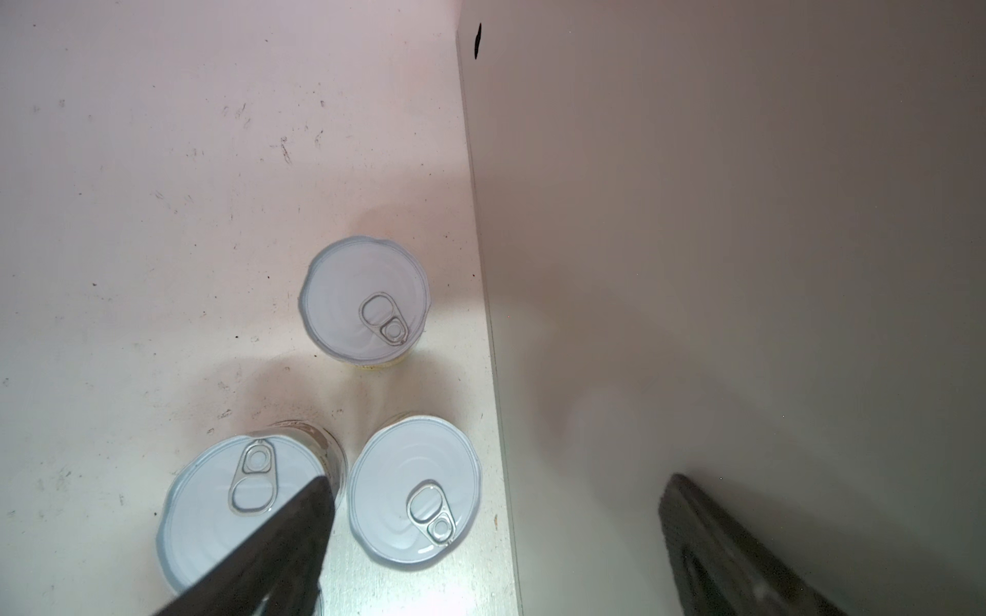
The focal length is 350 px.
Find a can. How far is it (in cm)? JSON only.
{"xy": [412, 497], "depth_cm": 19.0}
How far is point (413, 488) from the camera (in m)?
0.193
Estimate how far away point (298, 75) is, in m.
0.288
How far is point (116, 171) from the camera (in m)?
0.238
